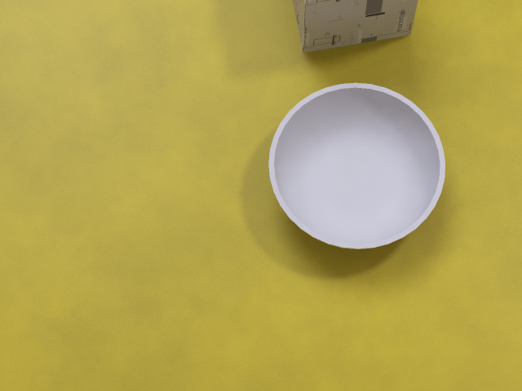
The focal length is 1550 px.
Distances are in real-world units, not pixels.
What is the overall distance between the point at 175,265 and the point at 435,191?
5.99 inches

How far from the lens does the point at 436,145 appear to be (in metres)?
0.874

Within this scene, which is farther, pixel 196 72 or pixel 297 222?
pixel 196 72

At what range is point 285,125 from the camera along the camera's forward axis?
879 millimetres

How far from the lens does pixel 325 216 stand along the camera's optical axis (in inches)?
34.82

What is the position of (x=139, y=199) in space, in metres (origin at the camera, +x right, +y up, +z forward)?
(-0.070, -0.003, 0.894)

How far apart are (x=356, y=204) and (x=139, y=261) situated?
12.8 centimetres

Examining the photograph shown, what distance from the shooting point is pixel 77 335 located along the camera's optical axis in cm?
86.8

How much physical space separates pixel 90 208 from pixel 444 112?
0.214 m

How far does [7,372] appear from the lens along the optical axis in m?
0.861

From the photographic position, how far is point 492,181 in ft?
2.942

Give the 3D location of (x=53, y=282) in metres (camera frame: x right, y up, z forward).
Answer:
(-0.117, -0.049, 0.878)

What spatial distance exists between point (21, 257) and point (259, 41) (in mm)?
190

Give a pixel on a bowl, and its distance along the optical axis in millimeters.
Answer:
(356, 165), 896 millimeters

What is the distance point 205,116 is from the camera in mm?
910

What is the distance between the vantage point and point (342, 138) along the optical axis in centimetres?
90.1
